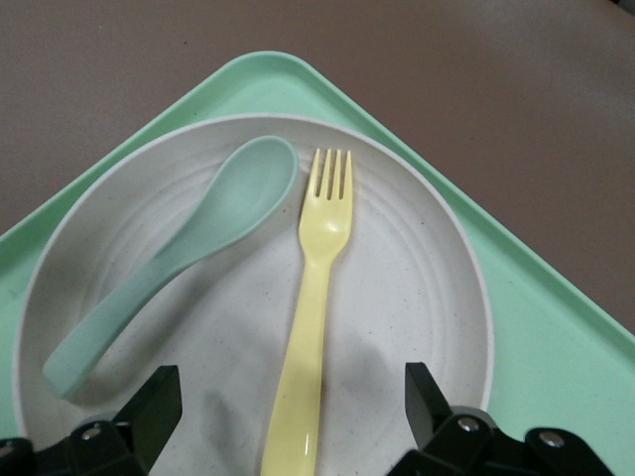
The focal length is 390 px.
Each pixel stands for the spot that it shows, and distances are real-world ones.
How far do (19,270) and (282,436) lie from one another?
0.153 metres

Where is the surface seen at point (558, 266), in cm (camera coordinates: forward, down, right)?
(19.7, 1.4, 12.3)

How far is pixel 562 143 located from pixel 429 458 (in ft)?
0.672

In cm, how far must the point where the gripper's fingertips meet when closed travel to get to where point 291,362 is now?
0.8

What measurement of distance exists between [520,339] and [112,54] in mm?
288

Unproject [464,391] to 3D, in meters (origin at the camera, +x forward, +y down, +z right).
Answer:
(0.159, 0.063, 0.060)

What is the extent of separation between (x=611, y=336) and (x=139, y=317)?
0.222 meters

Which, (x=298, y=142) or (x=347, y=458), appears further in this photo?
(x=298, y=142)

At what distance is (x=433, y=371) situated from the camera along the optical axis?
17.1 cm

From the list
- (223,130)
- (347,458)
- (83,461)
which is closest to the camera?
(83,461)

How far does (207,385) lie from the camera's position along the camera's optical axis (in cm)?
17.2

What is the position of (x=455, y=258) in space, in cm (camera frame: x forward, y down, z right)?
(17.6, 0.9, 6.2)

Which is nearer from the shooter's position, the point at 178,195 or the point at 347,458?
the point at 347,458

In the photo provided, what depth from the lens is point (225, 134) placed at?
186 mm

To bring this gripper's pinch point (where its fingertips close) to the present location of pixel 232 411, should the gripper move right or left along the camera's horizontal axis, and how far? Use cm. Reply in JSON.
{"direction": "left", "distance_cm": 2.8}

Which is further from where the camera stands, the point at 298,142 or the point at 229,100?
the point at 229,100

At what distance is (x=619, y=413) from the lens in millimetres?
173

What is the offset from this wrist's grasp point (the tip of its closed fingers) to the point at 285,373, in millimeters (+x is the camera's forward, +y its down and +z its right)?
(4, -1, -4)

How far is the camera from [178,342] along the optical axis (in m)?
0.177

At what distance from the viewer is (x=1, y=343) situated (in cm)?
18.1

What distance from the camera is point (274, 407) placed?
0.539 feet

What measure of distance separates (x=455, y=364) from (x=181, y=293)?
5.13 inches

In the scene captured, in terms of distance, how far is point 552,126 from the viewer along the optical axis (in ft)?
0.735

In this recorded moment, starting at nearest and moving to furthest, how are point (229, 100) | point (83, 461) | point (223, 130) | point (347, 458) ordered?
point (83, 461) → point (347, 458) → point (223, 130) → point (229, 100)

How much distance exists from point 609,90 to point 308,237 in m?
0.209

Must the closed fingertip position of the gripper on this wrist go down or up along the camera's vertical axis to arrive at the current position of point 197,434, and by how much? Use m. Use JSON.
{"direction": "down", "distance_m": 0.025}

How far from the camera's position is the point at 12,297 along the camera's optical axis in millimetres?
187
